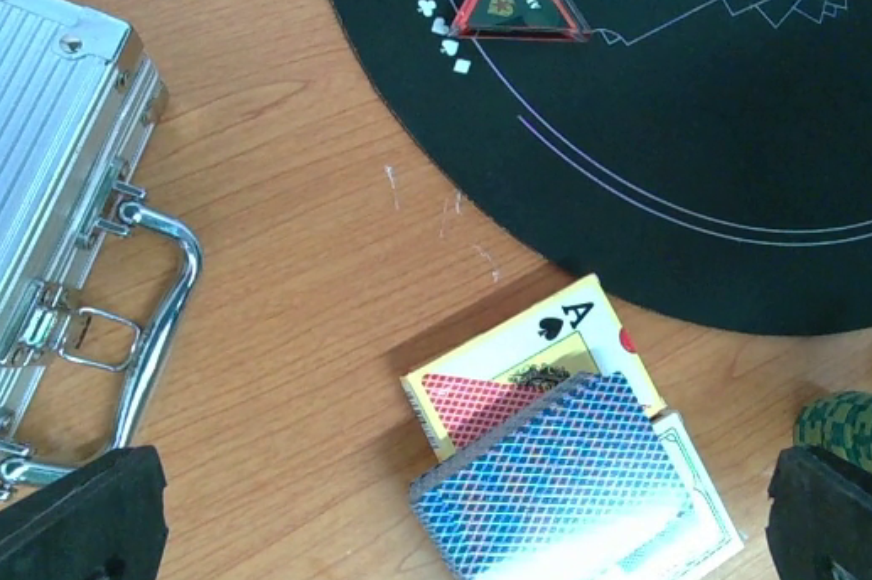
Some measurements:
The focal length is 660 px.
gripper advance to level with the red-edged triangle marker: 0.261 metres
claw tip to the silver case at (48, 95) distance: 0.189 metres
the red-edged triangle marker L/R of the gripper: Right
